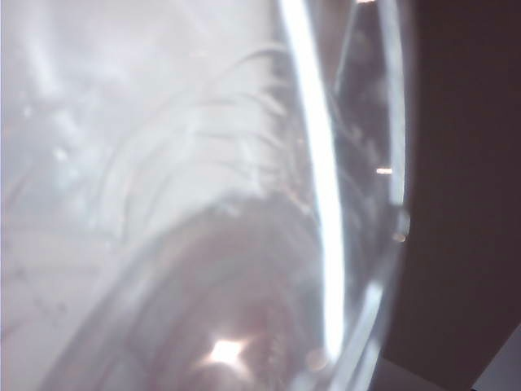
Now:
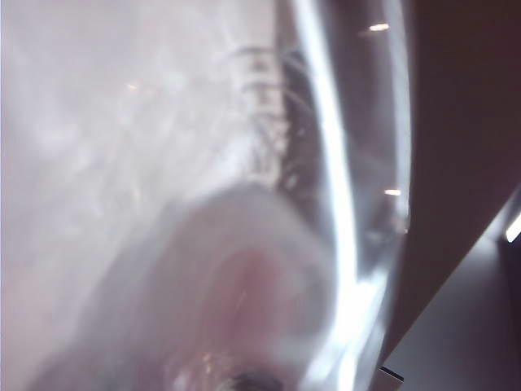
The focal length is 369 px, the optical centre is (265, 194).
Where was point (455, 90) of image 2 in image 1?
out of view
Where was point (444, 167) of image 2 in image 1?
out of view
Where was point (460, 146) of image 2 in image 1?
out of view
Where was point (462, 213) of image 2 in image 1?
out of view
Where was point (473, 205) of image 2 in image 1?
out of view
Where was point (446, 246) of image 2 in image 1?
out of view
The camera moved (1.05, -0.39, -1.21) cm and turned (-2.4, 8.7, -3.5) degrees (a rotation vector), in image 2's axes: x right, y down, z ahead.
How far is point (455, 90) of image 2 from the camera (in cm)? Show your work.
In image 1: out of view, so can't triangulate
Estimated depth ≈ 44.7 cm
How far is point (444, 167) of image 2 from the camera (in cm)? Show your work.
In image 1: out of view, so can't triangulate
Estimated depth ≈ 48.8 cm
